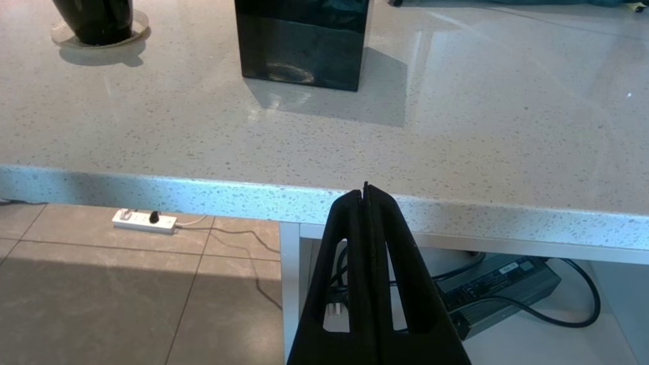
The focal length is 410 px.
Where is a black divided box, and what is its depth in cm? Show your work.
Location: (300, 22)
Opposite edges: (238, 38), (364, 38)
Apparent span = 364 - 238 = 126 px
True span: about 12.2 cm
Depth = focal length * true span / apparent span = 410 * 12.2 / 126 = 39.7 cm
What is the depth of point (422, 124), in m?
0.376
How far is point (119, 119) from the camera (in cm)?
36.3
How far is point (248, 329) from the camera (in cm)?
105.7
